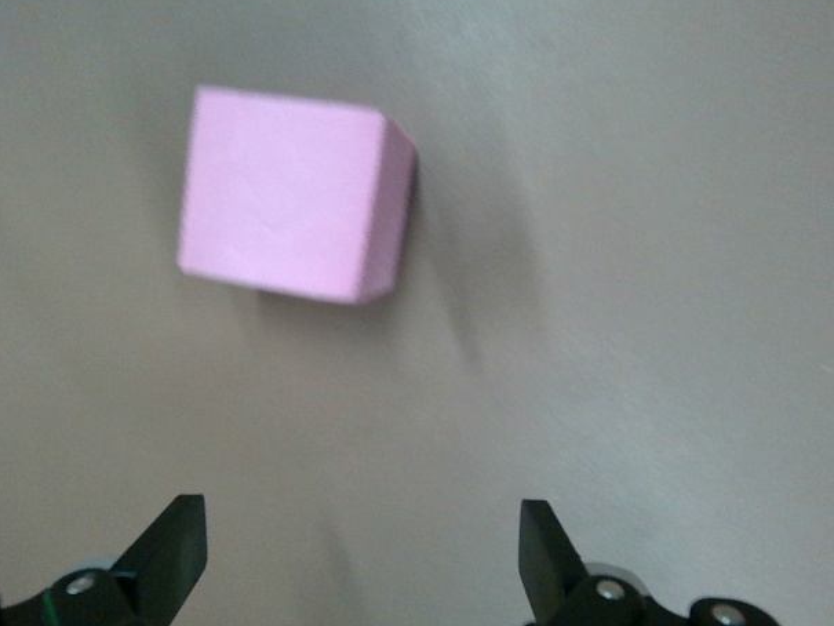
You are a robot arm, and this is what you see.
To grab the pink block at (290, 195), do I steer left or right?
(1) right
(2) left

2

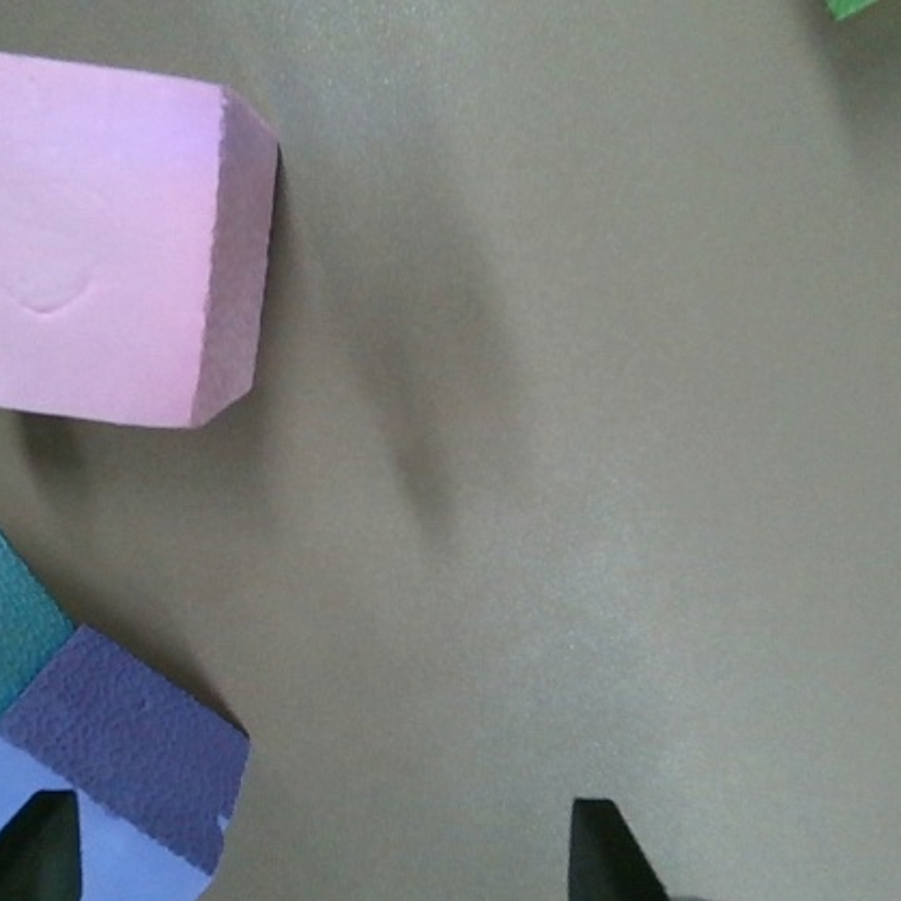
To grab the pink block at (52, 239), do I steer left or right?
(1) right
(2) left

2

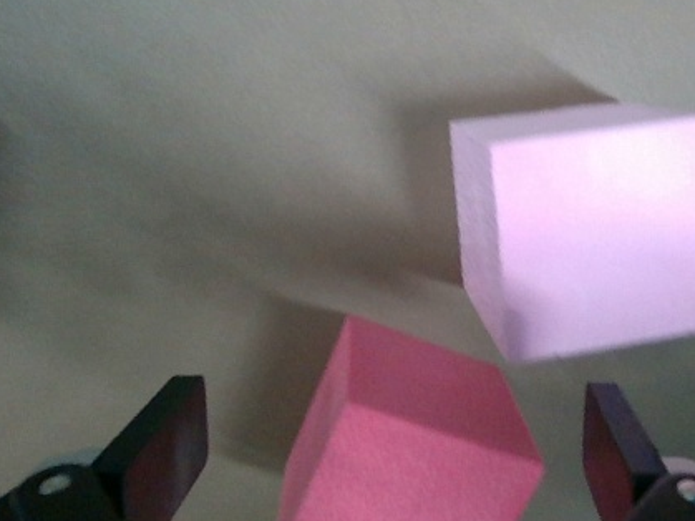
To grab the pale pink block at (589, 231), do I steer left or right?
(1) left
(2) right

2

